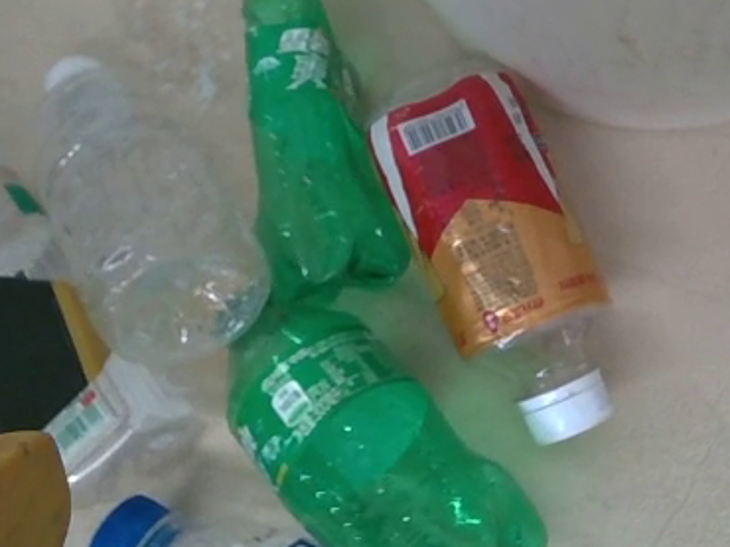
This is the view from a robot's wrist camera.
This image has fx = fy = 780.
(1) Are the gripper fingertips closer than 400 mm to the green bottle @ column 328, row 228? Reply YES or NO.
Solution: YES
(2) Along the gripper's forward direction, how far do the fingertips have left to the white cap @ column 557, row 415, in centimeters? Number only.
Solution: 13.0
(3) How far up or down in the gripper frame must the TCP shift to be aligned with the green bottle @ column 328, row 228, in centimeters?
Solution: down 5.8
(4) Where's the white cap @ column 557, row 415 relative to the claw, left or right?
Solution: right
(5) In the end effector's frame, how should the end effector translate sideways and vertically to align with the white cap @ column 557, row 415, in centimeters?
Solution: right 3.5, down 11.1
